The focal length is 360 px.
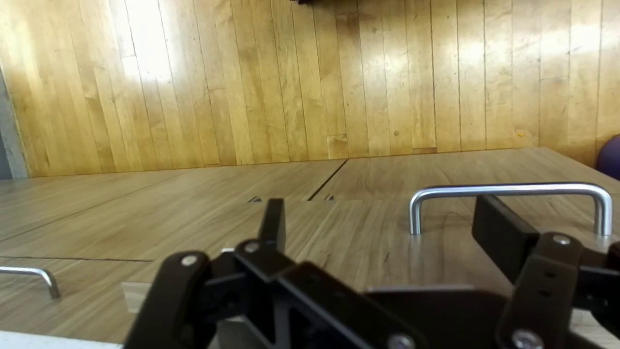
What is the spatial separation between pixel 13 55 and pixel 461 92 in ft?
5.080

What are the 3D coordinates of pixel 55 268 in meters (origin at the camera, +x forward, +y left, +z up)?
(0.410, 0.296, -0.108)

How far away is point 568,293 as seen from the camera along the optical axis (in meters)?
0.087

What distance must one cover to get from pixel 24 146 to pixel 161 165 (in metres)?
0.629

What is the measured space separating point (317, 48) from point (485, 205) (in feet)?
2.957

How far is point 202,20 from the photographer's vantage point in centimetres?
107.6

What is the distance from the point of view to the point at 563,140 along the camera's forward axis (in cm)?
83.0

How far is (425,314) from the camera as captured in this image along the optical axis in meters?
0.089

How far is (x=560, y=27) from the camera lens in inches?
30.70

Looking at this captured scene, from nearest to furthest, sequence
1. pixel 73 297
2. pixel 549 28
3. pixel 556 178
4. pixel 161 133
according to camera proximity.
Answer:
1. pixel 73 297
2. pixel 556 178
3. pixel 549 28
4. pixel 161 133

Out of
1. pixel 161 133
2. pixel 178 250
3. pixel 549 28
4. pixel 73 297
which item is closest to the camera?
pixel 73 297

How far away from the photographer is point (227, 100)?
1.094 metres

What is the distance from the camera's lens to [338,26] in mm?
947

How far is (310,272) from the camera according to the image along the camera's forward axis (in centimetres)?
9.7

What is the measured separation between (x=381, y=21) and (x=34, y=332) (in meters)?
0.905

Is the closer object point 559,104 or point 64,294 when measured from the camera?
point 64,294

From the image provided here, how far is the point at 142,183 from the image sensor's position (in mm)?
901

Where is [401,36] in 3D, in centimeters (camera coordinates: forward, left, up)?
(90.0, -22.6, 35.0)

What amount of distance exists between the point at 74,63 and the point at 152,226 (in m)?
1.030

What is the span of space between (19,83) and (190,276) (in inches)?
65.43

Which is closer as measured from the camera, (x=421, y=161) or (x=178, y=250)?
(x=178, y=250)

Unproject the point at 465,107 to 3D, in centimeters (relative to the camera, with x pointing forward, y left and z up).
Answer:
(88.3, -38.0, 16.6)
